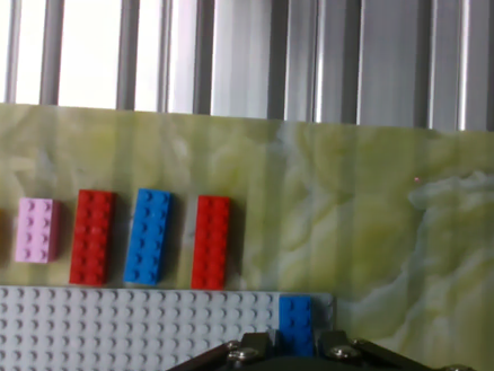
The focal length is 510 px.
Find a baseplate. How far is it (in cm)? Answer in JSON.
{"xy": [38, 343], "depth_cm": 26.2}
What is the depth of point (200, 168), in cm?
27.0
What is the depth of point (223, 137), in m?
0.272
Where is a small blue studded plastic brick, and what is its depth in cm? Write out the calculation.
Pixel: (141, 272)
Endpoints: (140, 283), (155, 190)
Apparent span = sqrt((155 - 140)^2 + (283 - 190)^2) = 94 px
Real span ≈ 4.7 cm
Distance from the camera = focal length * real span / apparent span = 510 * 4.7 / 94 = 25.5 cm
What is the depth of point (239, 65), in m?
0.275
